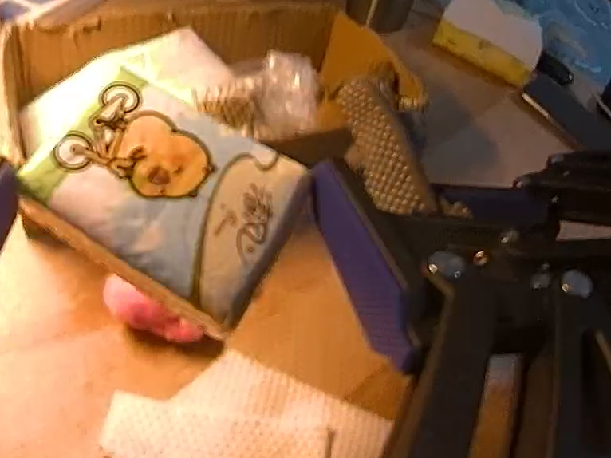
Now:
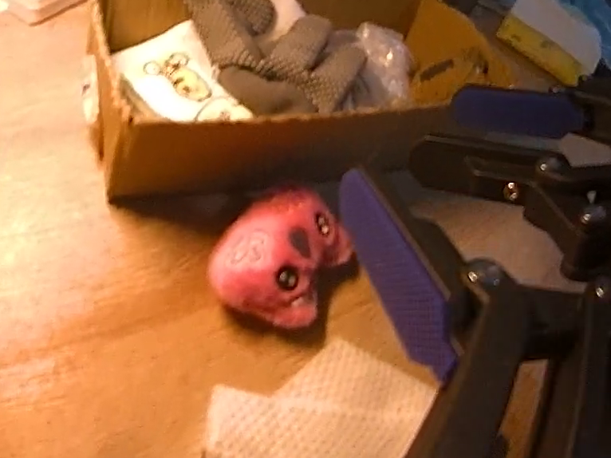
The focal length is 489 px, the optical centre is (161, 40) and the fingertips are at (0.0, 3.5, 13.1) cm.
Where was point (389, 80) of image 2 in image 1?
[295, 104]
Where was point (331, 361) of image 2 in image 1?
[224, 371]
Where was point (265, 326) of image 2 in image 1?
[161, 341]
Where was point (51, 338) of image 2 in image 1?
out of view
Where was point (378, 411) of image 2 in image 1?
[273, 418]
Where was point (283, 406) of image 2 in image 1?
[177, 412]
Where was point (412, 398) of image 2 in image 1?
[309, 406]
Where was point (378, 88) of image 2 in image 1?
[280, 115]
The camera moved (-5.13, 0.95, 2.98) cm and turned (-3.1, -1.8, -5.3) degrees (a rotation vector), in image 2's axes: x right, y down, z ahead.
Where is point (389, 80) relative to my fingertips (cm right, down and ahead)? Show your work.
Match in image 1: (295, 104)
Lens distortion: too large to triangulate
Estimated depth ≈ 29.4 cm
Right of the camera ≈ 14.9 cm
Down from the camera ≈ 2.6 cm
From the fingertips = (right, down, depth) - fingertips = (14.9, 2.6, 29.4) - (0.0, 3.5, 13.1) = (14.9, -0.9, 16.3) cm
Between the fingers? no
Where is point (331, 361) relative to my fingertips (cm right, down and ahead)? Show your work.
Match in image 1: (224, 371)
Lens distortion: too large to triangulate
Estimated depth ≈ 16.7 cm
Right of the camera ≈ 7.3 cm
Down from the camera ≈ 13.7 cm
From the fingertips = (right, down, depth) - fingertips = (7.3, 13.7, 16.7) - (0.0, 3.5, 13.1) = (7.3, 10.2, 3.6) cm
Between the fingers? no
